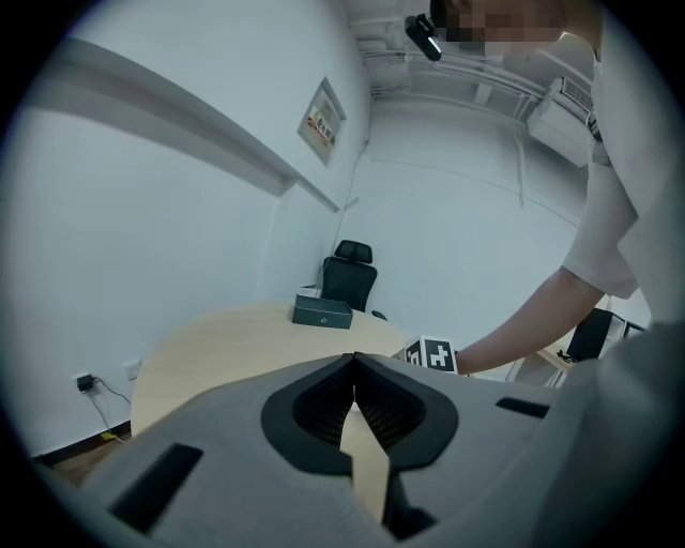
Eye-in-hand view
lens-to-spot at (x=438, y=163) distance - 1.34 m
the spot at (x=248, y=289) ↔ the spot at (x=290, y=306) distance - 0.44 m
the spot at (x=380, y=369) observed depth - 0.09 m
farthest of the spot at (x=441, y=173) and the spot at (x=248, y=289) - The spot at (x=441, y=173)
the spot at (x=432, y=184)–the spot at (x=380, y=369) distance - 1.79 m
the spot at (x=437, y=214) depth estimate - 1.38 m
